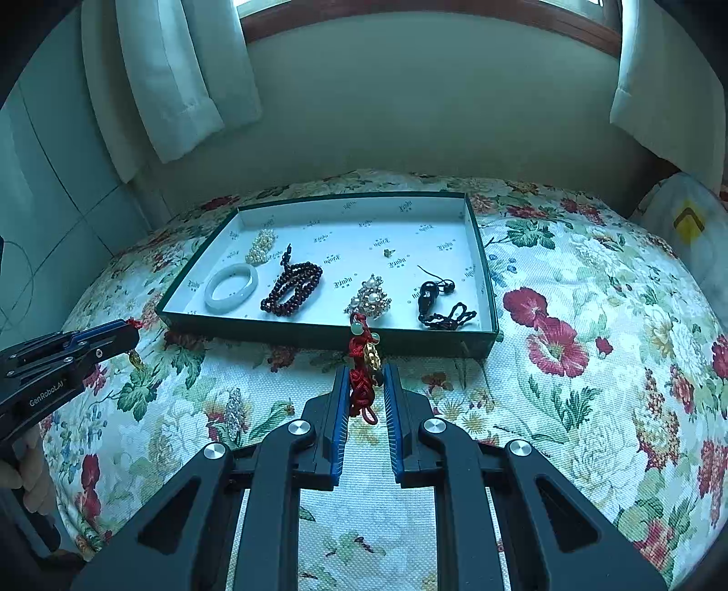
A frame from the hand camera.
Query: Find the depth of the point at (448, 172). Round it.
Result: ~21 in.
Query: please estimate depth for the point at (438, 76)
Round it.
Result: ~15 in.
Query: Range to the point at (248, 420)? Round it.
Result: ~7 in.
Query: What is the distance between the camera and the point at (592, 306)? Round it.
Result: ~8 in.
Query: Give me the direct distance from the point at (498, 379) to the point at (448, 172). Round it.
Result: ~19 in.
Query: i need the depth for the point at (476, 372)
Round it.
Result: ~8 in.
